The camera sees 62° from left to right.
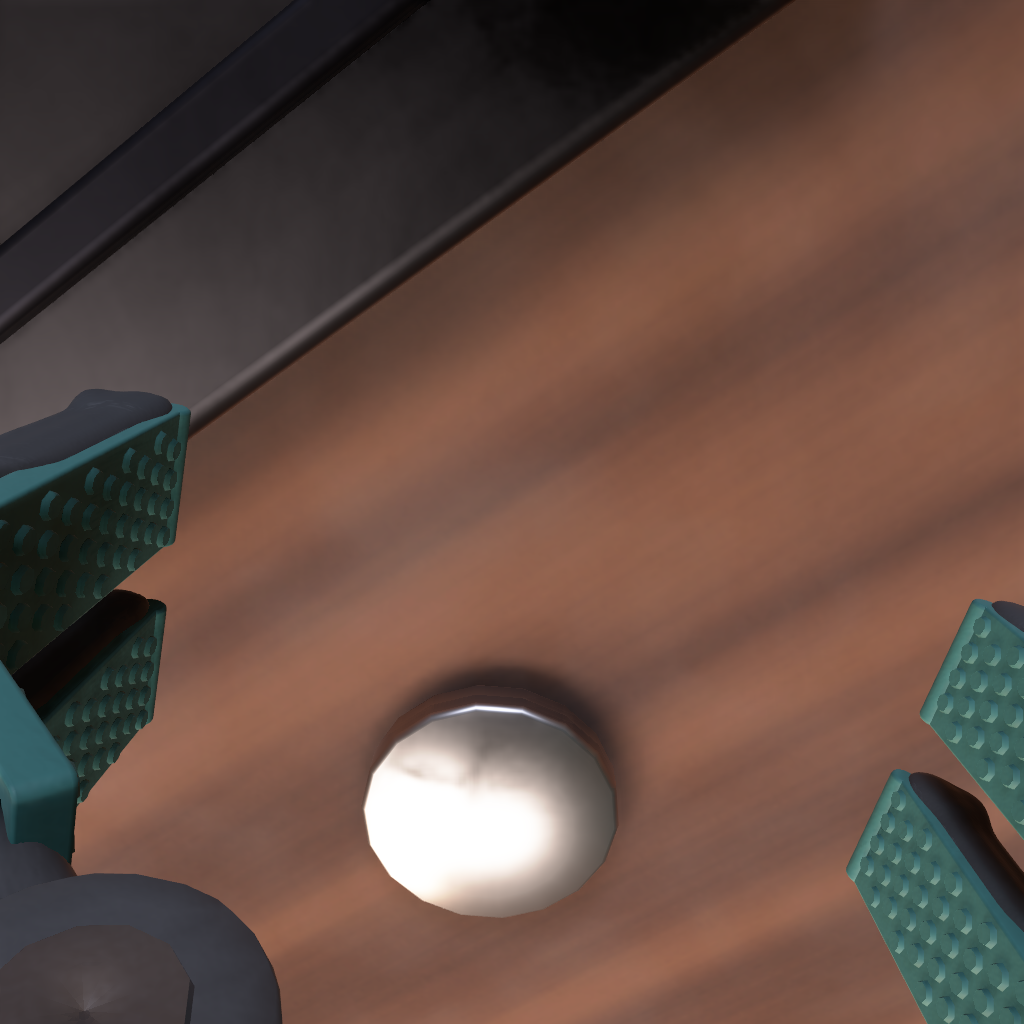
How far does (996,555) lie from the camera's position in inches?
6.70

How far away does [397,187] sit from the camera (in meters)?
0.135

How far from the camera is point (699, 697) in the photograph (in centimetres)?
18.2

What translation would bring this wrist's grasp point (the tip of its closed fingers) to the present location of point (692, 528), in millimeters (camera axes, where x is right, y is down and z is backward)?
(31, -18, -42)

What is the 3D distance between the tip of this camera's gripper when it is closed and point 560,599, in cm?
4.8

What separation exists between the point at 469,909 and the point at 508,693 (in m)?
0.052

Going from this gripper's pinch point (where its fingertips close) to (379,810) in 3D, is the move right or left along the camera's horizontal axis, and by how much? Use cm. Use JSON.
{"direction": "left", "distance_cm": 3.4}

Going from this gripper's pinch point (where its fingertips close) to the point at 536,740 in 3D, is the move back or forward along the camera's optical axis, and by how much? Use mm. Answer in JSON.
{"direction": "forward", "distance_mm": 48}

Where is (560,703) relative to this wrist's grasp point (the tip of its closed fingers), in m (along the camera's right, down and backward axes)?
(0.005, 0.019, -0.056)

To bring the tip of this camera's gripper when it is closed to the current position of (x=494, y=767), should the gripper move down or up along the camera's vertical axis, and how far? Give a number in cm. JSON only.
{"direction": "down", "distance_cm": 3.1}

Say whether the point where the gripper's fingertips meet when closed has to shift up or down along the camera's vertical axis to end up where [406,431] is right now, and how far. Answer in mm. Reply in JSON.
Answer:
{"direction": "up", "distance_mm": 37}

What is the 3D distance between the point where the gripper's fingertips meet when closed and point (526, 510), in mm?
47

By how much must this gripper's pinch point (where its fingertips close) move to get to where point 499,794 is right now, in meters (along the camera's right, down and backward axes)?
(-0.008, 0.036, -0.048)

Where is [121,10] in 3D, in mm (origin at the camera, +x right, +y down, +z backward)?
(-59, -75, -128)

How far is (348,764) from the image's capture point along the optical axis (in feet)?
0.621

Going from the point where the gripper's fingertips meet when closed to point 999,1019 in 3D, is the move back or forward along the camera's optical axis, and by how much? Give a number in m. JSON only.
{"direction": "back", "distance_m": 0.027}

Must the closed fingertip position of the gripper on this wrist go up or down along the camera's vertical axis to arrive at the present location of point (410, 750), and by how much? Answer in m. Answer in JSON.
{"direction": "down", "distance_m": 0.028}

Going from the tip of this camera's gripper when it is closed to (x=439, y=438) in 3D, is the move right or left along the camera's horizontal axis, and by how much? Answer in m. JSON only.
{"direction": "left", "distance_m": 0.019}

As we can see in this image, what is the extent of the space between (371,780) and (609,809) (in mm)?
51

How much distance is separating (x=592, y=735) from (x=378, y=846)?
0.172 feet
